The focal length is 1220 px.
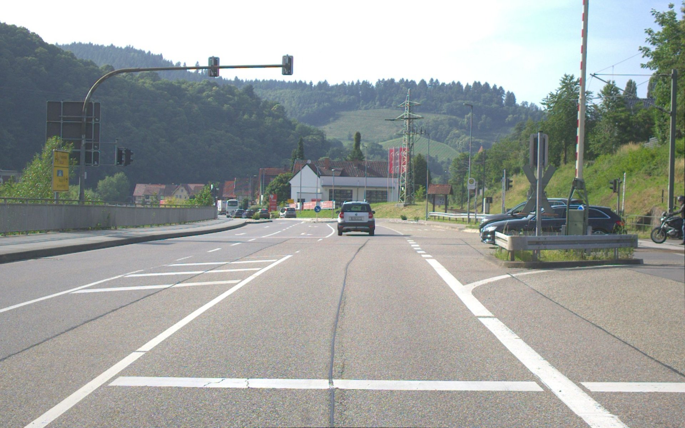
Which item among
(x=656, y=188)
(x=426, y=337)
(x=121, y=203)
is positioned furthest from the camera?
(x=656, y=188)

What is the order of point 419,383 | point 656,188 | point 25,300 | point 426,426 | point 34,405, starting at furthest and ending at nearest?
point 656,188
point 25,300
point 419,383
point 34,405
point 426,426

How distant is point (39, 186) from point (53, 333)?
1342 inches

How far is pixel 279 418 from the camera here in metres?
8.31

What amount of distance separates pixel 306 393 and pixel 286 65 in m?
39.8

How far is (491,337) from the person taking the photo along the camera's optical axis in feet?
43.7

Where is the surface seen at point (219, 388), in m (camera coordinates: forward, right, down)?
(9.57, -0.94, 1.40)

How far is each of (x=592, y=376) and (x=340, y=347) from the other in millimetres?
2832

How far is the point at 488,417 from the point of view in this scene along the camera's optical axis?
851cm

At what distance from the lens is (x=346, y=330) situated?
45.7 ft

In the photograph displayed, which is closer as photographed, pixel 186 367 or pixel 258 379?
pixel 258 379

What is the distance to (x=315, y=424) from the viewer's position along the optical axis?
321 inches

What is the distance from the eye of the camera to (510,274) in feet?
78.5

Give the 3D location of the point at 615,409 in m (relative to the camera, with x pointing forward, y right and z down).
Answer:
(8.79, 1.98, 1.43)

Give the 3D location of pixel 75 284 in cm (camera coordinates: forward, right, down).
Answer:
(2036, -441, 124)

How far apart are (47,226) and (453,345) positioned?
1219 inches

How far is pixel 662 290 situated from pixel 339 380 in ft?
38.5

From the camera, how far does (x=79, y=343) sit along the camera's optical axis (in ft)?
40.5

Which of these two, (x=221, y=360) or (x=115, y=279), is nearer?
(x=221, y=360)

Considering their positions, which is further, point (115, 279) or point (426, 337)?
point (115, 279)

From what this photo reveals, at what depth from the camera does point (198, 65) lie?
4882 centimetres

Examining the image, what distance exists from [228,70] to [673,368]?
39429 mm

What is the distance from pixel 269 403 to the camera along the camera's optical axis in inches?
351
